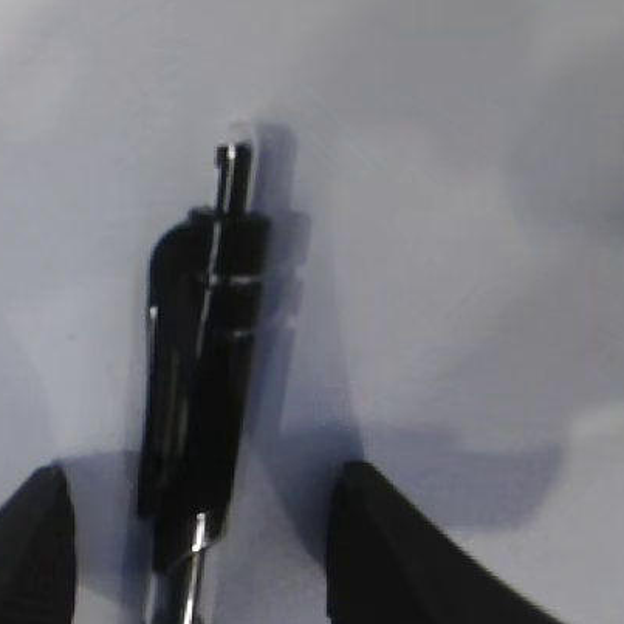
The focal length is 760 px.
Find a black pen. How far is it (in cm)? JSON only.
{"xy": [206, 264], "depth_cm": 10.0}
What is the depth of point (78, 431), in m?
0.117
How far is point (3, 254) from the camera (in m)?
0.110
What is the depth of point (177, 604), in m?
0.115
